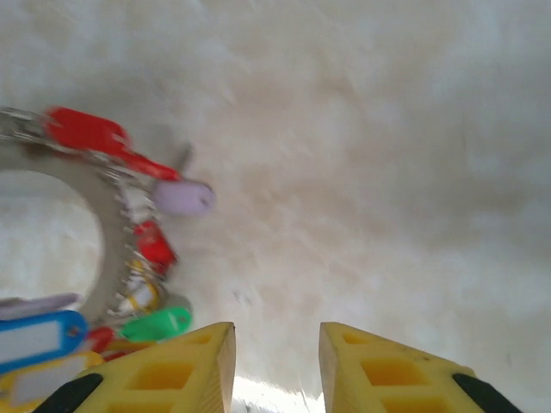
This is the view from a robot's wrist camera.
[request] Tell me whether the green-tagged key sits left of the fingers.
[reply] Yes.
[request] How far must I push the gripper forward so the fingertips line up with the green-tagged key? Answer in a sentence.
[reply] That'd be 101 mm.
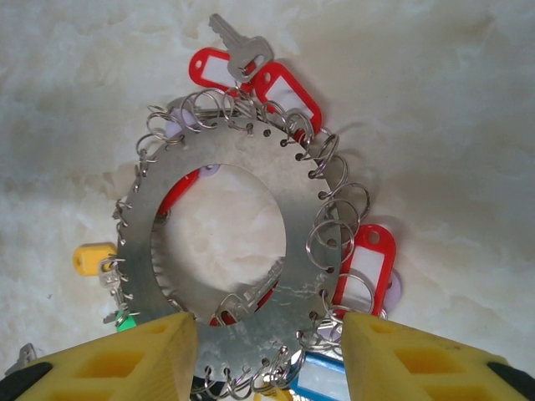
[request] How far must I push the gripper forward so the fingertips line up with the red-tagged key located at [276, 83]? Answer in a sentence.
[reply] That'd be 119 mm.
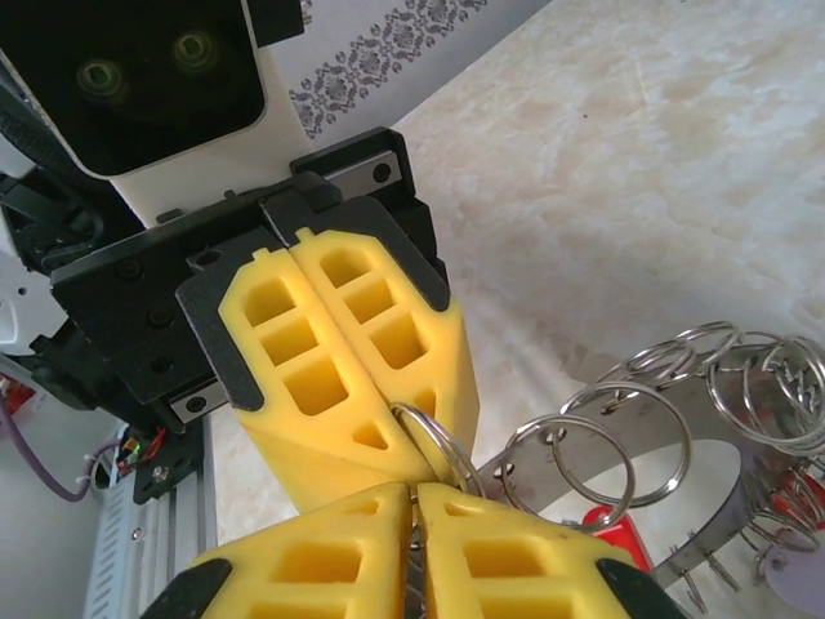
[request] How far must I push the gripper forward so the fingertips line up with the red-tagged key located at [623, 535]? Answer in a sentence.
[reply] That'd be 92 mm.
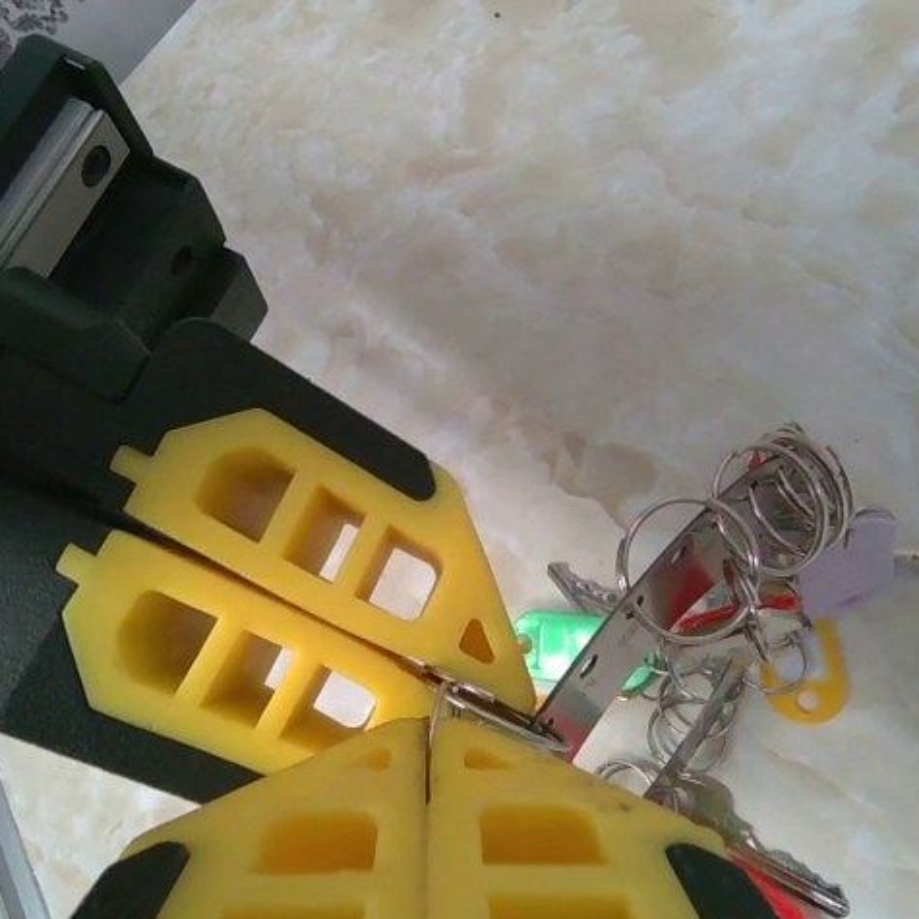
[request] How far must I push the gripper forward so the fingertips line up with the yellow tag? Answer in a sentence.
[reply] That'd be 99 mm.
